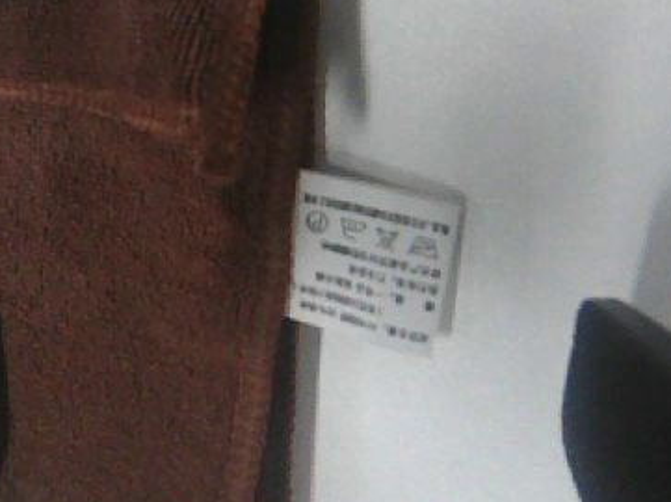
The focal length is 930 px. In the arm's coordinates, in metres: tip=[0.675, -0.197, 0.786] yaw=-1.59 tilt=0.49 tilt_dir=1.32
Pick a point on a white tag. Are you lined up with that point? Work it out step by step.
White tag: at (374, 257)
Where the gripper would land: (347, 306)
Gap right in the image ≈ 0.003 m
Gap up in the image ≈ 0.008 m
Image right, in the arm's axes = (cos(yaw), sin(yaw)) = (cos(-1.59), sin(-1.59)) = (-0.019, -1.000)
Image up, in the arm's axes = (-sin(yaw), cos(yaw)) = (1.000, -0.019)
Move = gap right × image right + gap up × image up = 0.003 × (-0.019, -1.000) + 0.008 × (1.000, -0.019) = (0.008, -0.003) m
New position = tip + move = (0.675, -0.197) + (0.008, -0.003) = (0.683, -0.200) m
Length of the move = √(0.008² + (-0.003)²) = 0.009 m
Lined up (within 0.02 m)? 0.009 < 0.02, so yes
